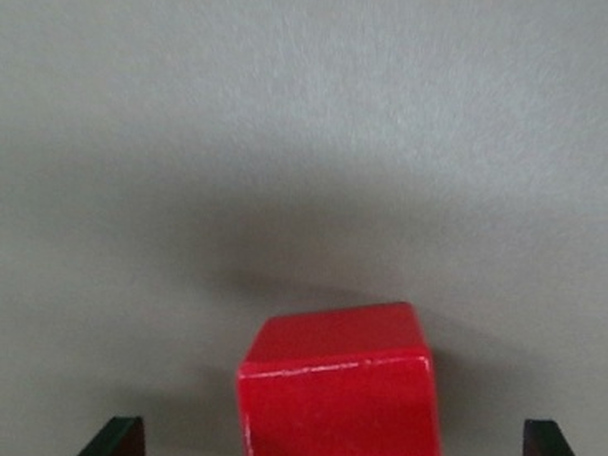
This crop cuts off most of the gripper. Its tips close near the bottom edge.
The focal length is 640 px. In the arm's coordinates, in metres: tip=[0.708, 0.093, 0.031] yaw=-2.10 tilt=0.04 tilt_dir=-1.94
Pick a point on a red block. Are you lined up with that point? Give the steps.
Red block: pixel (338, 425)
Going straight down, the gripper lands at: (336, 434)
Gap right in the picture ≈ 0.001 m
Gap up in the picture ≈ 0.003 m
Picture right, in the arm's axes = (cos(yaw), sin(yaw)) = (cos(-2.10), sin(-2.10)) = (-0.505, -0.863)
Picture up, in the arm's axes = (-sin(yaw), cos(yaw)) = (0.863, -0.505)
Move = gap right · picture right + gap up · picture up = 0.001 · (-0.505, -0.863) + 0.003 · (0.863, -0.505) = (0.002, -0.002) m
Goal = tip + move = (0.708, 0.093) + (0.002, -0.002) = (0.710, 0.091) m
Distance to move = √(0.002² + (-0.002)²) = 0.003 m
Lined up (within 0.02 m)? 0.003 < 0.02, so yes
